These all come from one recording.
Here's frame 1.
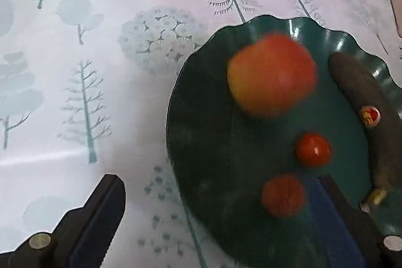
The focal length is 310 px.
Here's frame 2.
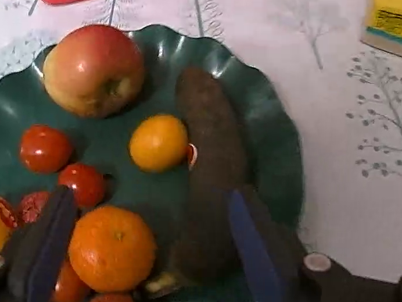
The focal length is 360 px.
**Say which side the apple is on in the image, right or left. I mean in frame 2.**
left

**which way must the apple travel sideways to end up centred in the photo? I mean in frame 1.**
left

